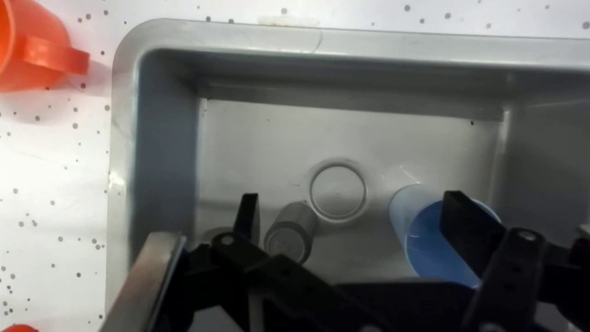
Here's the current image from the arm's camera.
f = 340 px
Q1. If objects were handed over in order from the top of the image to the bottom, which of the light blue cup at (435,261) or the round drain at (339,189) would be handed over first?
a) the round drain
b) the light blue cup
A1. a

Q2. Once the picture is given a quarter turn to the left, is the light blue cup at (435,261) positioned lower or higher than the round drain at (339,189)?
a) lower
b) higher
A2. b

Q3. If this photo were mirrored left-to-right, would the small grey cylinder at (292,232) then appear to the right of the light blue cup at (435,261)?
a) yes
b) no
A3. a

